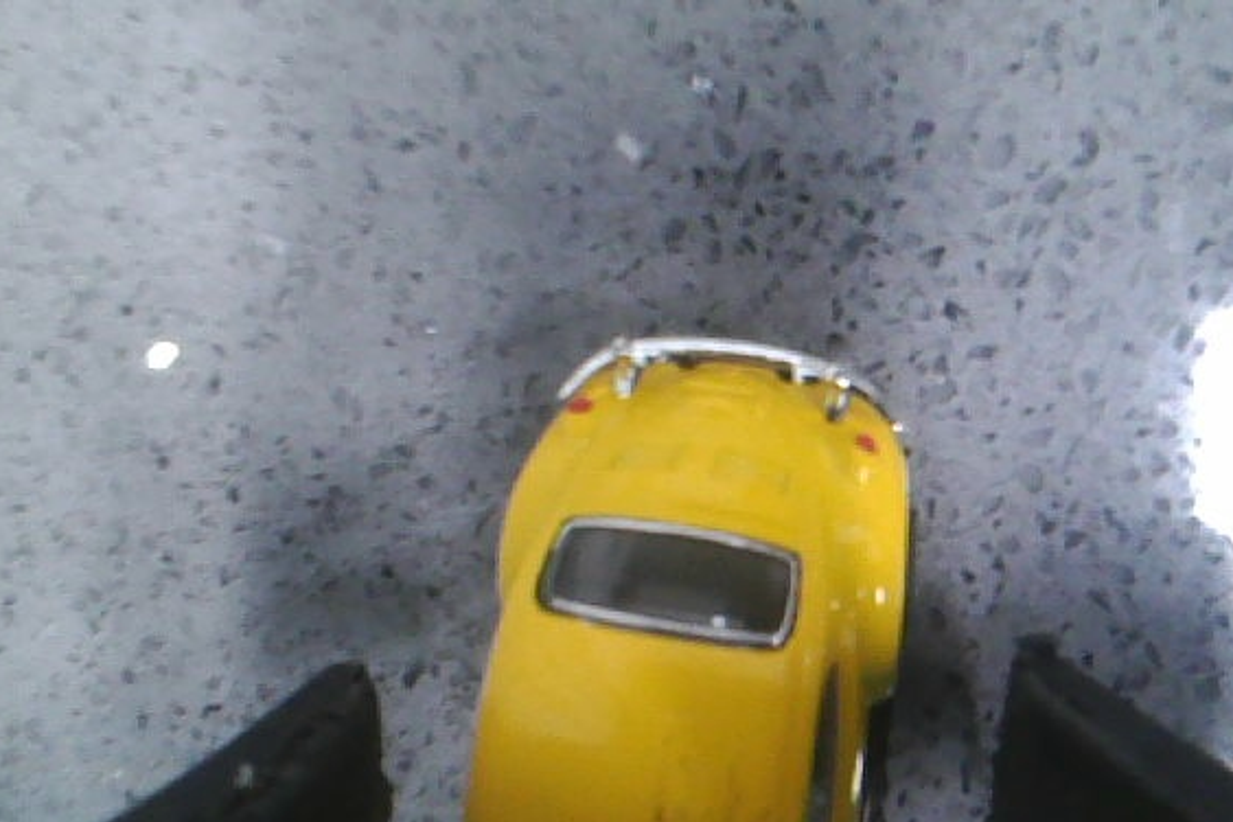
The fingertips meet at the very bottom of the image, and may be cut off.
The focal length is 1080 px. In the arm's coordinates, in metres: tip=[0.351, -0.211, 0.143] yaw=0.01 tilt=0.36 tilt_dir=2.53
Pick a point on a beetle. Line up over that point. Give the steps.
Beetle: at (680, 746)
Going straight down, the gripper lands at: (676, 789)
Gap right in the picture ≈ 0.006 m
Gap up in the picture ≈ 0.014 m
Picture right, in the arm's axes = (cos(yaw), sin(yaw)) = (cos(0.01), sin(0.01)) = (1.000, 0.010)
Picture up, in the arm's axes = (-sin(yaw), cos(yaw)) = (-0.010, 1.000)
Move = gap right * picture right + gap up * picture up = 0.006 * (1.000, 0.010) + 0.014 * (-0.010, 1.000) = (0.006, 0.014) m
Target = tip + move = (0.351, -0.211) + (0.006, 0.014) = (0.357, -0.197) m
Length of the move = sqrt(0.006^2 + 0.014^2) = 0.015 m
Lined up to begin with (within 0.02 m)? 0.015 < 0.02, so yes
